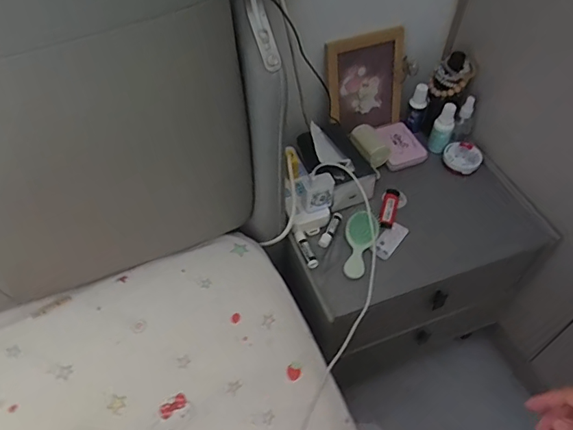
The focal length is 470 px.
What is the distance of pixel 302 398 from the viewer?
0.58 m

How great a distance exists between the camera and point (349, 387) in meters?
1.16

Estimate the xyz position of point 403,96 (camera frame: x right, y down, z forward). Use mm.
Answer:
(226, -230, 908)

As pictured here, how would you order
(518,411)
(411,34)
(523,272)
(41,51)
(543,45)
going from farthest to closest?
(518,411) → (411,34) → (523,272) → (543,45) → (41,51)

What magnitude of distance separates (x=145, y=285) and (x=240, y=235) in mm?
164

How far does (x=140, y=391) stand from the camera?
1.950ft

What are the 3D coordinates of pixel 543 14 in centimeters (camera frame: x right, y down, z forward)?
(30.7, -23.9, 56.0)

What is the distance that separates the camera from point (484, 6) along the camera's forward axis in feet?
2.50

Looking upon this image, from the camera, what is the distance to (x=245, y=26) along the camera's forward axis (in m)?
0.51

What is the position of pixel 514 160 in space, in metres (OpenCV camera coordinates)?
(0.408, -0.098, 0.842)

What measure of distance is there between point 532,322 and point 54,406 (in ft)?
2.44

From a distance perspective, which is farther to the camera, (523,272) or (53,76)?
(523,272)

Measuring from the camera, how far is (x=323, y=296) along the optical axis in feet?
2.35

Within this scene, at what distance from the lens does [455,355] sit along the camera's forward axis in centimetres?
102.2

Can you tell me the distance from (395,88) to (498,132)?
20.5 cm

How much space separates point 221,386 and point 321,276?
0.23 metres

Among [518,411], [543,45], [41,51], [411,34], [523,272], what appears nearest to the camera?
[41,51]

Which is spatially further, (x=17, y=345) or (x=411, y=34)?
(x=411, y=34)

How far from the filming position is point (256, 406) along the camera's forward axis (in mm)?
579

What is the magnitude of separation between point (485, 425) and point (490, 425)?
10 mm

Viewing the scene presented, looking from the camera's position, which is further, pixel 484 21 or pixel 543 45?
pixel 484 21

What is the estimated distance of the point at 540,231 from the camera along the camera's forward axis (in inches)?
30.98

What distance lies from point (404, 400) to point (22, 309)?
85.0cm
